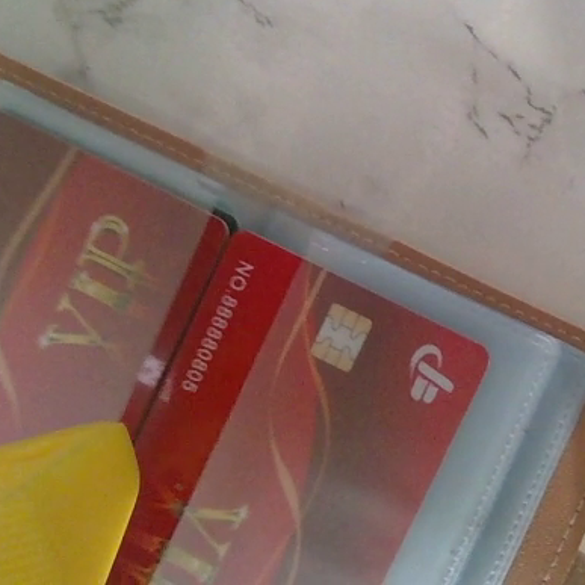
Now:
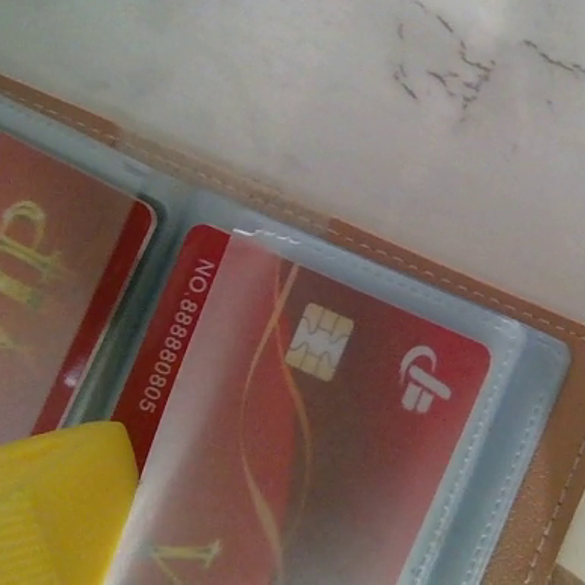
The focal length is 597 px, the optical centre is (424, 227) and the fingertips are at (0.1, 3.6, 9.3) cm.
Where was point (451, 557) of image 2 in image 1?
[485, 540]
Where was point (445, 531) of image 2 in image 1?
[483, 516]
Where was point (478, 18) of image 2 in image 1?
[543, 69]
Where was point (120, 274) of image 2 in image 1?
[196, 281]
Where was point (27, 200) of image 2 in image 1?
[112, 214]
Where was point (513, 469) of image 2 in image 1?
[543, 465]
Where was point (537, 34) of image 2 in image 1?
out of view
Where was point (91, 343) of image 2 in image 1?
[170, 342]
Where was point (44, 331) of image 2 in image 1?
[131, 331]
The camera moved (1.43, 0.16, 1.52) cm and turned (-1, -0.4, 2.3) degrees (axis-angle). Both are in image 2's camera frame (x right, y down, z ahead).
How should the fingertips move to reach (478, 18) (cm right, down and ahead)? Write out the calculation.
Same point in image 1: (543, 69)
Lens distortion: small
With the camera's turn undone = (543, 69) rotated by (1, 0.4, -2.3) degrees = (541, 53)
Disparity in x = 541 - 478 = 63 px
Pixels from centre = 541 - 424 = 117 px
Depth = (focal length × move right - pixels from centre × move ahead) / disparity = (597 × 1.43 - 117 × 1.52) / 63 = (853.71 - 177.84) / 63 = 675.87 / 63 = 10.7 cm
Right of the camera = (x - centre x) × depth / focal length = (478 - 424) × 10.7 / 597 = 1.0 cm
Down from the camera = (y - centre y) × depth / focal length = (18 - 227) × 10.7 / 597 = -3.7 cm
Offset = (right, down, depth) - fingertips = (1.0, -3.7, 10.7) - (0.1, 3.6, 9.3) = (0.9, -7.3, 1.4) cm
Between the fingers? no
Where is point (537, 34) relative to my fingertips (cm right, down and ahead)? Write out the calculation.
Same point in image 1: out of view, so can't triangulate
Depth by eye ≈ 10.5 cm
Right of the camera = (x - centre x) × depth / focal length = (537 - 424) × 10.5 / 597 = 2.0 cm
Down from the camera = (y - centre y) × depth / focal length = (34 - 227) × 10.5 / 597 = -3.4 cm
Offset = (right, down, depth) - fingertips = (2.0, -3.4, 10.5) - (0.1, 3.6, 9.3) = (1.9, -7.0, 1.2) cm
Between the fingers? no
